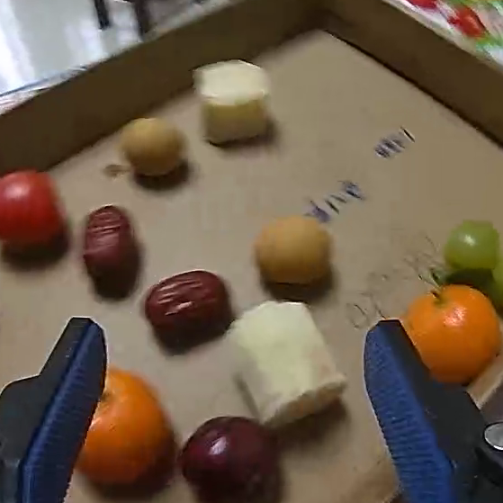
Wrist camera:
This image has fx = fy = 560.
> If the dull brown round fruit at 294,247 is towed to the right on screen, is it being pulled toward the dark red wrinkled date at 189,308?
no
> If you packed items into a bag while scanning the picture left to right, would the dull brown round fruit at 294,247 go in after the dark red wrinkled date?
yes
